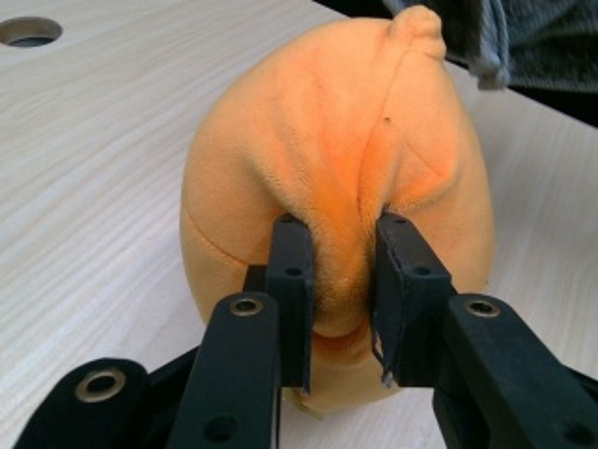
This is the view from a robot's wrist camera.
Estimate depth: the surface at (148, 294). 0.204 meters
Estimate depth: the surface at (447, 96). 0.108 meters
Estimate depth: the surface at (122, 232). 0.224 meters
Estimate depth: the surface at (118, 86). 0.303 meters
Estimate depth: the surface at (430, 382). 0.080 meters
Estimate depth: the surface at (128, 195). 0.241 meters
